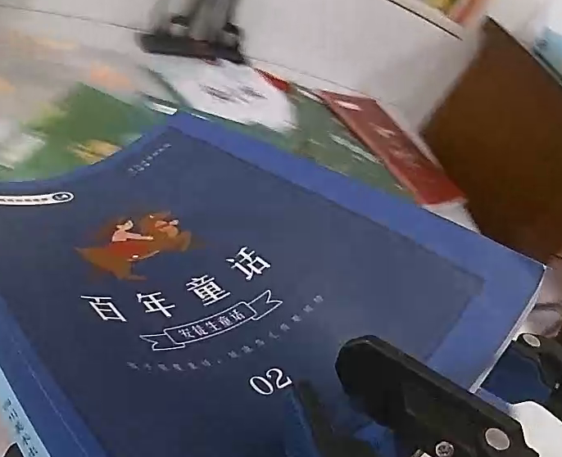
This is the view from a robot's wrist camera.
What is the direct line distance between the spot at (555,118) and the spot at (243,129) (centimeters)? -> approximately 45.0 cm
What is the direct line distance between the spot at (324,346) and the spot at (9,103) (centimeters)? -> approximately 36.8 cm
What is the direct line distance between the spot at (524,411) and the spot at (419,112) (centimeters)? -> approximately 55.8 cm
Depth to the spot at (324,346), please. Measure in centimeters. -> approximately 15.7 cm
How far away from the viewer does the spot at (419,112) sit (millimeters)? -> approximately 860 mm
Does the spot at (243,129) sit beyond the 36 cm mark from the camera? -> yes
